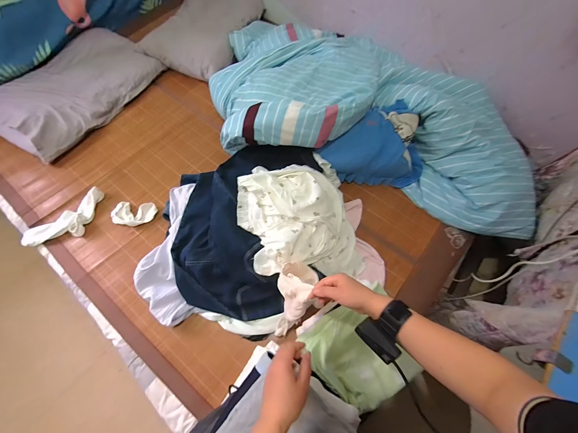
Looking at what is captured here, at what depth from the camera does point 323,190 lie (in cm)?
84.7

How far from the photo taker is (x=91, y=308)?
2.510 feet

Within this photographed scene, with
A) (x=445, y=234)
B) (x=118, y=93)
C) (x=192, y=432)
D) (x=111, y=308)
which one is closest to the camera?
(x=192, y=432)

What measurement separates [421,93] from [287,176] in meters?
0.560

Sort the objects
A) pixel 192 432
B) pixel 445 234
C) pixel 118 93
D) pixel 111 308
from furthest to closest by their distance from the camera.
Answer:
pixel 118 93
pixel 445 234
pixel 111 308
pixel 192 432

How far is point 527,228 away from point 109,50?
1.936m

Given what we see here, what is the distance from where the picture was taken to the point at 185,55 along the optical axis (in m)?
1.157

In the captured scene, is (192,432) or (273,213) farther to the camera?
(273,213)

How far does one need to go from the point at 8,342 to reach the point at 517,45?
2448 millimetres

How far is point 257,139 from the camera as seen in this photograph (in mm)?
823

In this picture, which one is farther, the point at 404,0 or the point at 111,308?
the point at 404,0

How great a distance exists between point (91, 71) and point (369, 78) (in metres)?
1.202

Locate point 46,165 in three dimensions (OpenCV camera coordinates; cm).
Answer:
(-97.4, -20.6, 100.5)

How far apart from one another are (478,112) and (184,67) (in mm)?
1292

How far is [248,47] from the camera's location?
47.76 inches

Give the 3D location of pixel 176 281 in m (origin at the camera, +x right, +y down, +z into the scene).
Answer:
(-0.343, 0.197, 0.764)

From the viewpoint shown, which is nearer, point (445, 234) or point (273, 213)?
point (273, 213)

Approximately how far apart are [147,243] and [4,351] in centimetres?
98.0

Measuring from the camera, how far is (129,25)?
1.329m

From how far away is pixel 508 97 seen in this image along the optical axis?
3.489 ft

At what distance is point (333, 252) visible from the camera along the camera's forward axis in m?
0.809

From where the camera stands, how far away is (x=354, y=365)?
0.637m

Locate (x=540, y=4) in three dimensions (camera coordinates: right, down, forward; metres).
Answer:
(0.808, -0.682, 0.803)
